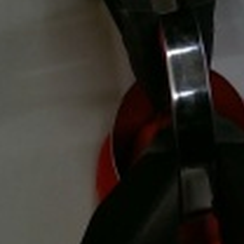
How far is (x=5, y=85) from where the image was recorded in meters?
0.209

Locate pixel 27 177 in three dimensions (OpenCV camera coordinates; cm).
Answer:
(-4.5, 2.0, 18.3)

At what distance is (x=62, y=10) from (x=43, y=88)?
4.4cm

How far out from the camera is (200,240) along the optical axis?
0.148 meters

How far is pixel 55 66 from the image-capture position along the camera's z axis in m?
0.211

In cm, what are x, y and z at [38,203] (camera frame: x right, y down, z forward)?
(-3.8, 2.8, 17.7)

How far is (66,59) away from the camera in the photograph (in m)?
0.212

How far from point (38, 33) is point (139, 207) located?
151mm

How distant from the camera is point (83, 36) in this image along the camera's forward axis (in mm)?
218

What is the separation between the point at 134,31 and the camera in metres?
0.142

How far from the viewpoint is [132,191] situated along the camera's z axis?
0.100m

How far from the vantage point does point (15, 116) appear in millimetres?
199

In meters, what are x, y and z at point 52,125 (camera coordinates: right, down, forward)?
(-0.035, 0.001, 0.194)

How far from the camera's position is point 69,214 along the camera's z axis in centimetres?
17.4
